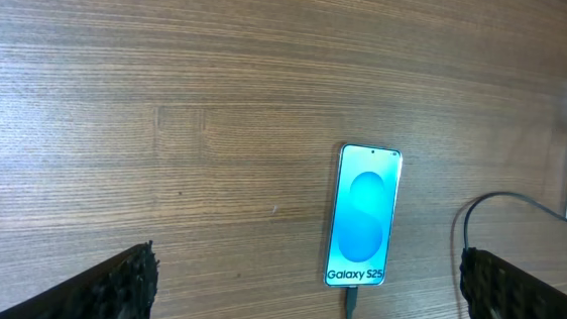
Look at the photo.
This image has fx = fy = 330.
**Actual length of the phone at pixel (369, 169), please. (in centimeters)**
14.3 centimeters.

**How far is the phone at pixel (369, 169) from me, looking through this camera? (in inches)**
Somewhere near 13.2 inches.

